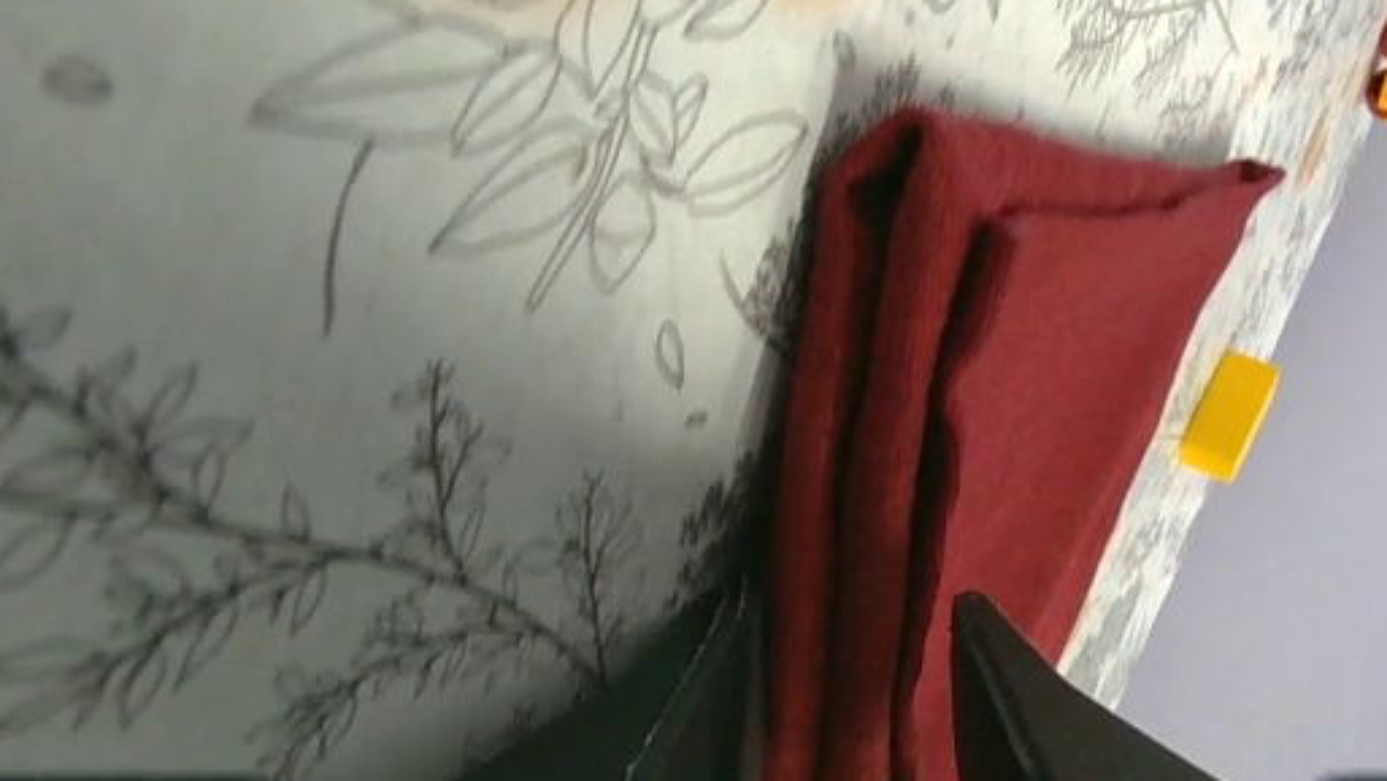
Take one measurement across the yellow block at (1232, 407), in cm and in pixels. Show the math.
True size ≈ 5.8 cm
Opposite edges: (1202, 475), (1256, 357)
Apparent size = √((1256 − 1202)² + (475 − 357)²) = 130 px
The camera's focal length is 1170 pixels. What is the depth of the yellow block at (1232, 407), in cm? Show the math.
Depth = focal length × true size / apparent size = 1170 × 5.8 / 130 = 52.2 cm
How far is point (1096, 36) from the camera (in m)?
0.192
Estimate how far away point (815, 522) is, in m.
0.144
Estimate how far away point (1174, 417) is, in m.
0.466
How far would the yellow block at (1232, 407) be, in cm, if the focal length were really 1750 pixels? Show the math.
Depth = focal length × true size / apparent size = 1750 × 5.8 / 130 = 78.1 cm
